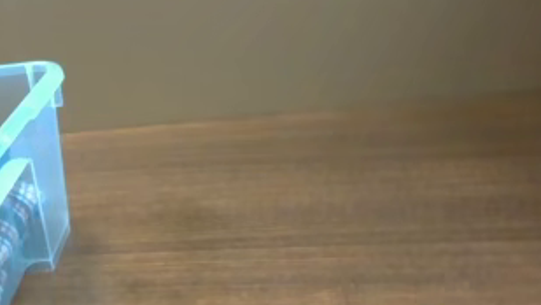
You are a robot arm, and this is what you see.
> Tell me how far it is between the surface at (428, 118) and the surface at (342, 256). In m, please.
Around 0.242 metres
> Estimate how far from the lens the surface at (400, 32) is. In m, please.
Around 0.610 metres
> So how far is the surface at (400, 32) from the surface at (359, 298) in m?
Around 0.326 metres
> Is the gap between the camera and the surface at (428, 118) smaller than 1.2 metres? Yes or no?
Yes
